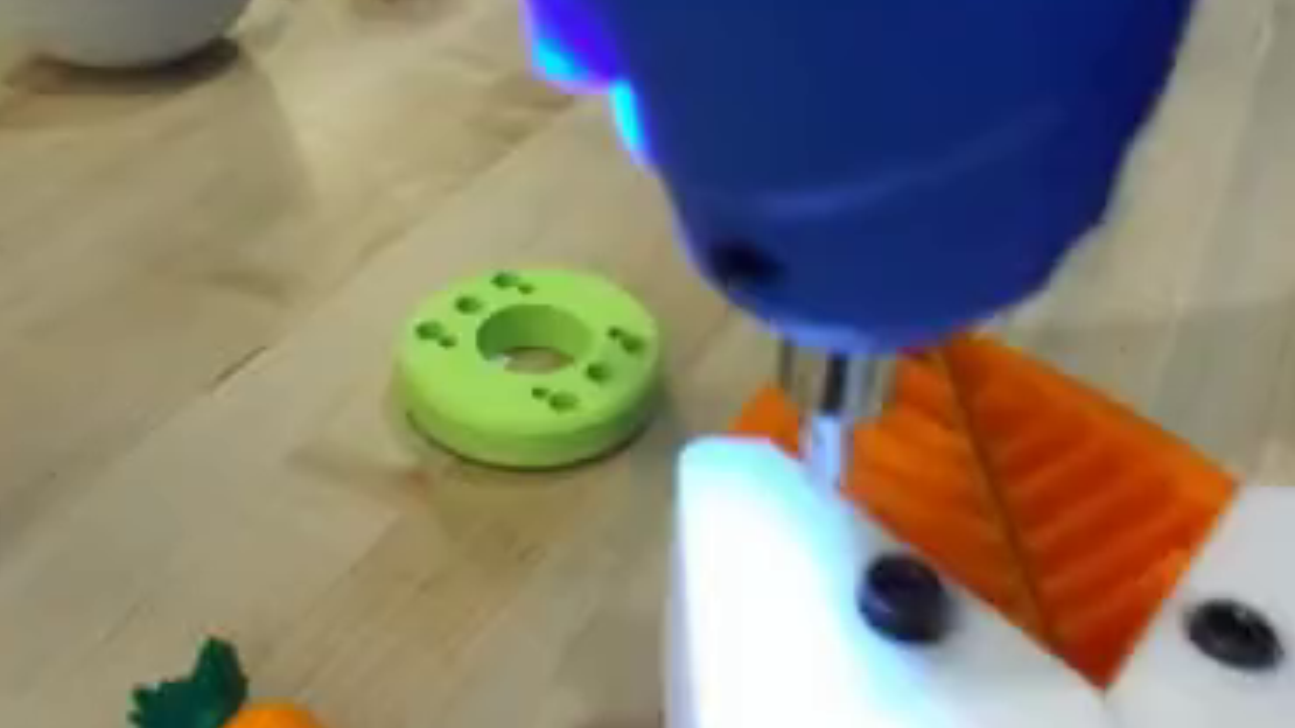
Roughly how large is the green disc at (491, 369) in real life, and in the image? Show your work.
Real size ≈ 8.5 cm
Edge pixels: (397, 369), (659, 369)
Size in the image = 659 − 397 = 262 px
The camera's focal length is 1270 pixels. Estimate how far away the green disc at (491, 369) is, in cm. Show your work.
Distance = focal length × real size ÷ size in the image = 1270 × 8.5 ÷ 262 = 41.2 cm
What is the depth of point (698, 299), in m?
0.479
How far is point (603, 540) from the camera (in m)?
0.380
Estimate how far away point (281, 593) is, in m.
0.359
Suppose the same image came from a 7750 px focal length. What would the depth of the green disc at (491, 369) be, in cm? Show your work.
Distance = focal length × real size ÷ size in the image = 7750 × 8.5 ÷ 262 = 251.4 cm
